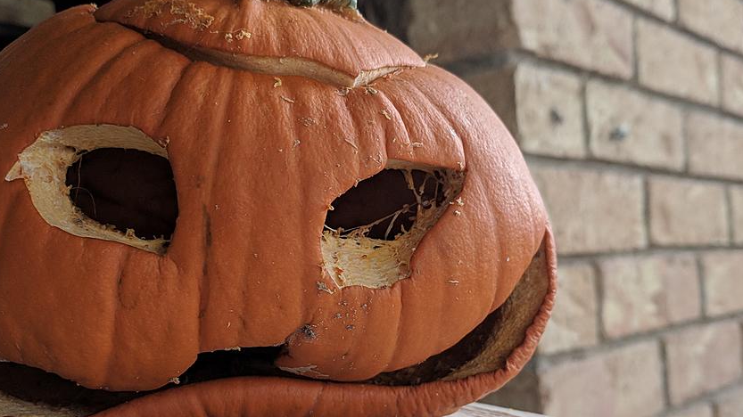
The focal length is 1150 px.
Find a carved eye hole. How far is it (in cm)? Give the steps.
Location: (102, 184)
Opposite edges: (19, 154), (177, 213)
Size in pixels = √((177 − 19)² + (213 − 154)²) = 169 px
Real size ≈ 6.9 cm
Distance from the camera = focal length × real size ÷ size in pixels = 1150 × 6.9 ÷ 169 = 47.0 cm
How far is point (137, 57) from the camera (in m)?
0.454
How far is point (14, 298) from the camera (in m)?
0.429
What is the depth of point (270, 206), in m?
0.432
